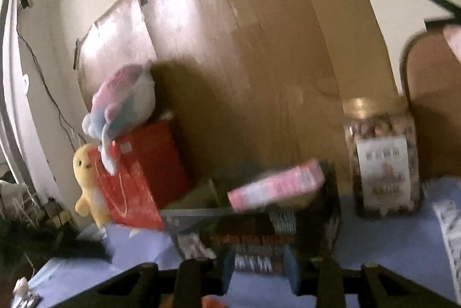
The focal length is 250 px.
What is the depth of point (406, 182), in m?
0.259
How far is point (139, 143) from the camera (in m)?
0.393
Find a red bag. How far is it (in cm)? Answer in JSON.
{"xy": [142, 176], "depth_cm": 40.4}
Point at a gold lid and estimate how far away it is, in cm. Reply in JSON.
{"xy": [375, 108], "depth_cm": 25.2}
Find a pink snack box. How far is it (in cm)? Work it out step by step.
Pixel: (278, 184)
Edges: (231, 205), (322, 173)
Span in the image = √((322 - 231)² + (205 - 173)²) = 96 px
Actual span ≈ 10.2 cm
Distance from the camera = focal length × actual span / span in the image = 250 × 10.2 / 96 = 26.6 cm
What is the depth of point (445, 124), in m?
0.270
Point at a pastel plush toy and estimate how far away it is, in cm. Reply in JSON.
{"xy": [122, 100], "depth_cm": 36.1}
